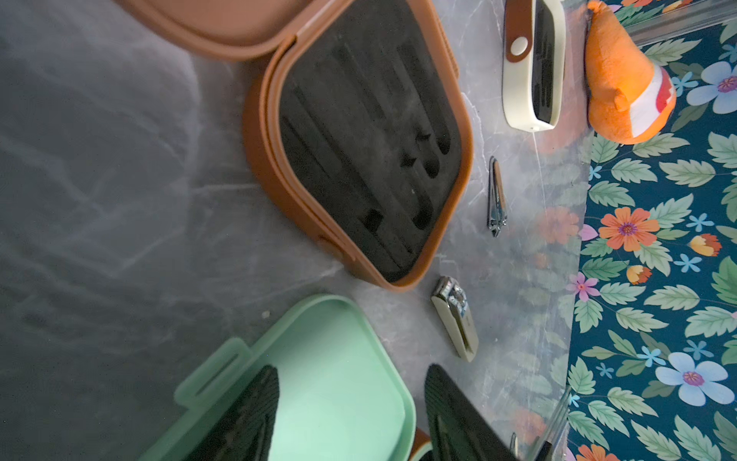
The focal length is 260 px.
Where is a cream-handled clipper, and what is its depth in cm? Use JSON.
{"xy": [449, 300], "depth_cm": 16.7}
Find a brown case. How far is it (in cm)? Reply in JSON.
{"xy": [226, 29], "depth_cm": 6.5}
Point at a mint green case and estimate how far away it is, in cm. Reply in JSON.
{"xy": [346, 415], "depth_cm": 12.2}
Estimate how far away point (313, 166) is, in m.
0.087
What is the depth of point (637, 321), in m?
0.530
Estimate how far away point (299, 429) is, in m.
0.106
